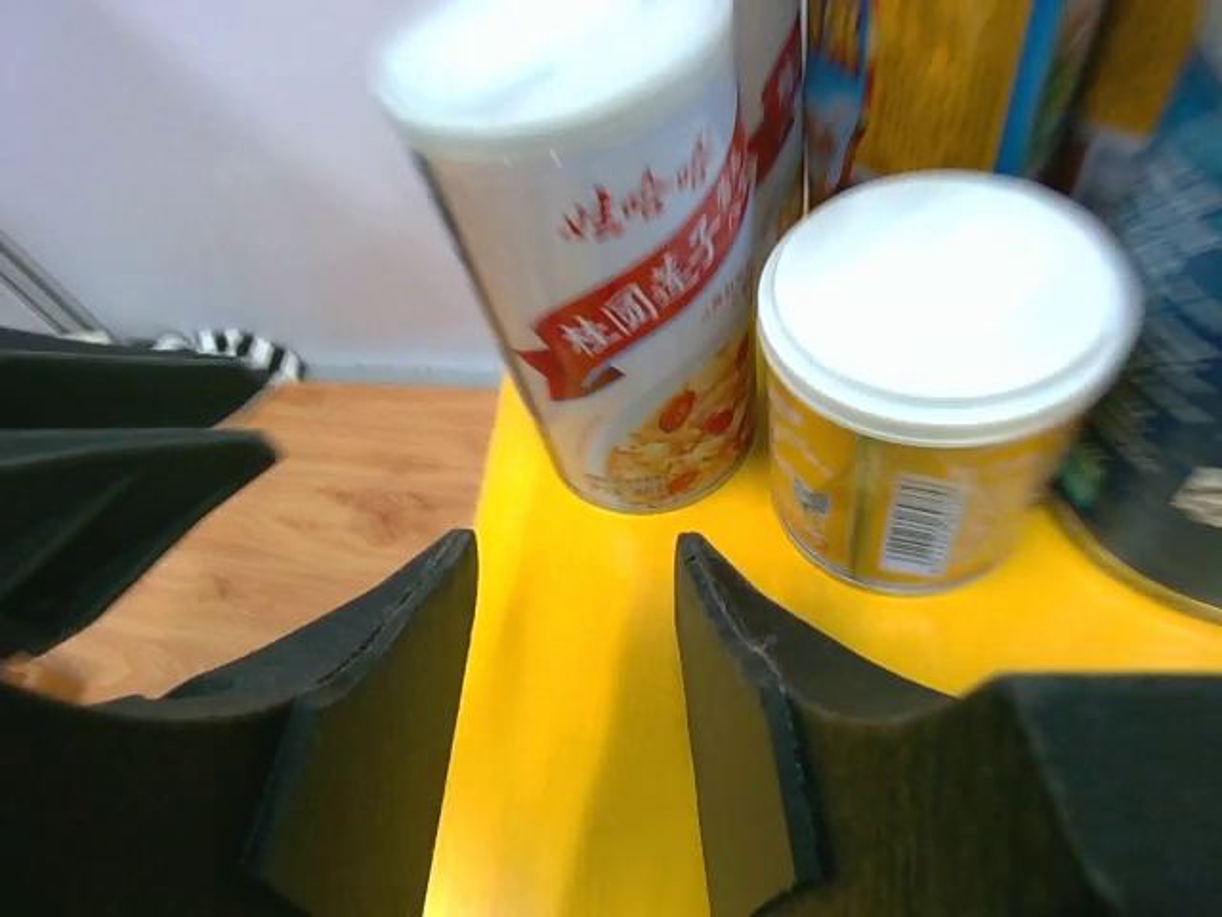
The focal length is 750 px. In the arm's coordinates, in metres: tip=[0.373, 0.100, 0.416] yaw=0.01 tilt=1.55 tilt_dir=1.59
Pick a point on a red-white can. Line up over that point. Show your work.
Red-white can: at (575, 132)
Spot straight below the gripper: (620, 653)
Gap right in the picture ~ 0.015 m (as if seen from straight overhead; perspective puts the point's pixel left of the landing spot)
Gap up in the picture ~ 0.035 m
Picture right, in the arm's axes = (cos(yaw), sin(yaw)) = (cos(0.01), sin(0.01)) = (1.000, 0.010)
Picture up, in the arm's axes = (-sin(yaw), cos(yaw)) = (-0.010, 1.000)
Move = gap right * picture right + gap up * picture up = 0.015 * (1.000, 0.010) + 0.035 * (-0.010, 1.000) = (0.015, 0.035) m
Target = tip + move = (0.373, 0.100) + (0.015, 0.035) = (0.388, 0.135) m
Distance to move = sqrt(0.015**2 + 0.035**2) = 0.038 m
Lined up to begin with (within 0.02 m)? 0.038 >= 0.02, so no
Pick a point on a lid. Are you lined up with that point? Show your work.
Lid: at (944, 306)
Spot straight below the gripper: (620, 653)
Gap right in the picture ~ 0.074 m
Gap up in the picture ~ 0.026 m
Picture right, in the arm's axes = (cos(yaw), sin(yaw)) = (cos(0.01), sin(0.01)) = (1.000, 0.010)
Picture up, in the arm's axes = (-sin(yaw), cos(yaw)) = (-0.010, 1.000)
Move = gap right * picture right + gap up * picture up = 0.074 * (1.000, 0.010) + 0.026 * (-0.010, 1.000) = (0.074, 0.027) m
Target = tip + move = (0.373, 0.100) + (0.074, 0.027) = (0.447, 0.127) m
Distance to move = sqrt(0.074**2 + 0.027**2) = 0.079 m
Lined up (within 0.02 m)? 0.079 >= 0.02, so no
